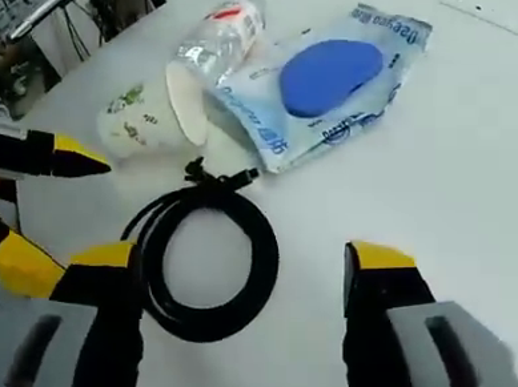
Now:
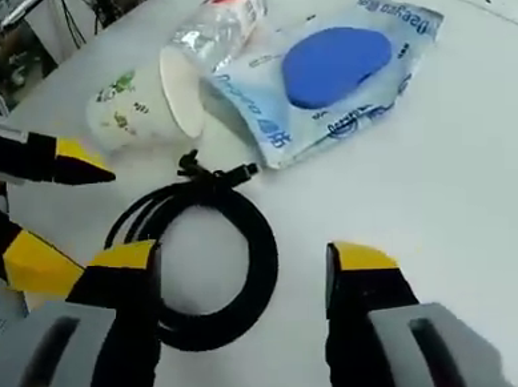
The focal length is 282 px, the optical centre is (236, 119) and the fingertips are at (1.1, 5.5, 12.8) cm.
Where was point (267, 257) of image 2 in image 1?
[269, 255]
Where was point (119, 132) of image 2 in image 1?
[129, 142]
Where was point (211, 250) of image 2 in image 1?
[216, 249]
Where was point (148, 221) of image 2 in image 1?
[158, 223]
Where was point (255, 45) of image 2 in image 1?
[254, 59]
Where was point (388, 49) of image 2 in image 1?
[379, 60]
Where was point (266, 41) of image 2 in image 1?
[265, 55]
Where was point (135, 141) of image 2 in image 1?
[144, 150]
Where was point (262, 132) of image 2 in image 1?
[263, 139]
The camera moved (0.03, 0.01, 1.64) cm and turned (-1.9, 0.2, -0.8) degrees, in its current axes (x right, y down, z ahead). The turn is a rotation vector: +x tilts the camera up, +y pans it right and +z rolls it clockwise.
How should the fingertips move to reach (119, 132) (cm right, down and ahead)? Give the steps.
Match in image 1: (129, 142)
Lens distortion: small
With the camera's turn undone = (129, 142) rotated by (1.9, -0.2, 0.8) degrees = (128, 131)
Shift in x = 128 - 119 = 9 px, too small to triangulate
Estimated depth ~ 20.0 cm
Right of the camera ~ -8.9 cm
Down from the camera ~ 1.0 cm
Offset = (right, down, depth) - fingertips = (-8.9, 1.0, 20.0) - (1.1, 5.5, 12.8) = (-10.0, -4.5, 7.2) cm
Is that point where the fingertips would close? no
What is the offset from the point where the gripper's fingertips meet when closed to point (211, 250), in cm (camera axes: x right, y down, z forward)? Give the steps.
Match in image 1: (216, 249)
Lens distortion: large, but it mostly cancels out here
With the camera's turn undone = (216, 249) rotated by (1.9, -0.2, 0.8) degrees = (214, 238)
Shift in y = 238 - 250 = -12 px
Pixels from centre = 238 - 119 = 119 px
Depth = (focal length * move down - pixels from centre * move ahead) / shift = (282 * 0.01 - 119 * 1.64) / (-12) = (2.82 - 195.16) / (-12) = -192.34 / (-12) = 16.0 cm
Right of the camera ~ -1.6 cm
Down from the camera ~ 8.2 cm
Offset = (right, down, depth) - fingertips = (-1.6, 8.2, 16.0) - (1.1, 5.5, 12.8) = (-2.7, 2.7, 3.2) cm
Is that point where the fingertips would close? no
